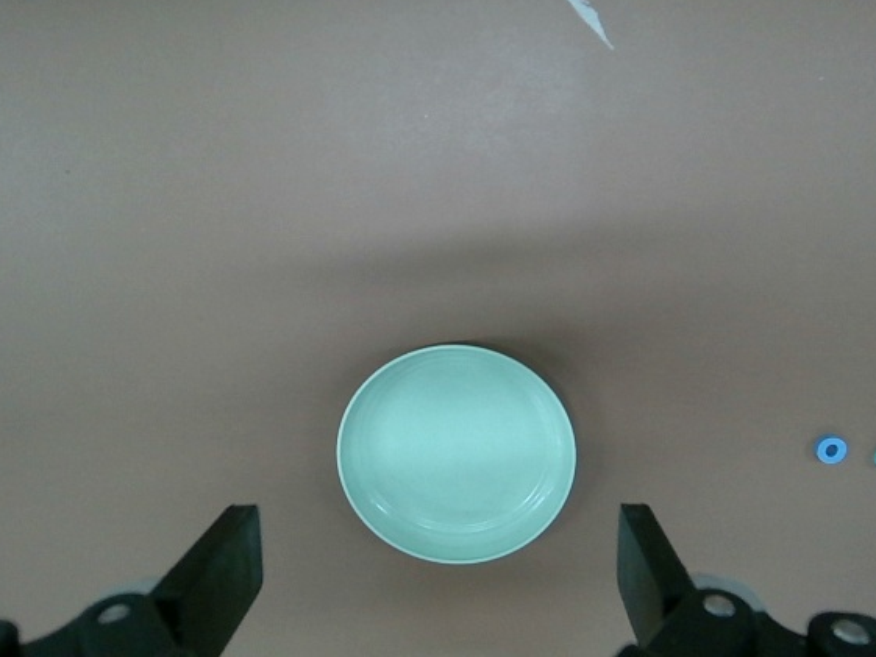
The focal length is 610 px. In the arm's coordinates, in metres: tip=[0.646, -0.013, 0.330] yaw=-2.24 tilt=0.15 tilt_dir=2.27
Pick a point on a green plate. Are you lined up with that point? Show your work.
Green plate: pixel (455, 447)
Going straight down, the gripper lands at: (479, 268)
Gap right in the picture ≈ -0.024 m
Gap up in the picture ≈ -0.155 m
Picture right, in the arm's axes = (cos(yaw), sin(yaw)) = (cos(-2.24), sin(-2.24)) = (-0.620, -0.784)
Picture up, in the arm's axes = (-sin(yaw), cos(yaw)) = (0.784, -0.620)
Move = gap right · picture right + gap up · picture up = -0.024 · (-0.620, -0.784) + (-0.155) · (0.784, -0.620) = (-0.107, 0.115) m
New position = tip + move = (0.646, -0.013) + (-0.107, 0.115) = (0.539, 0.102) m
Distance to move = √((-0.107)² + 0.115²) = 0.157 m
Lined up (within 0.02 m)? 0.157 ≥ 0.02, so no
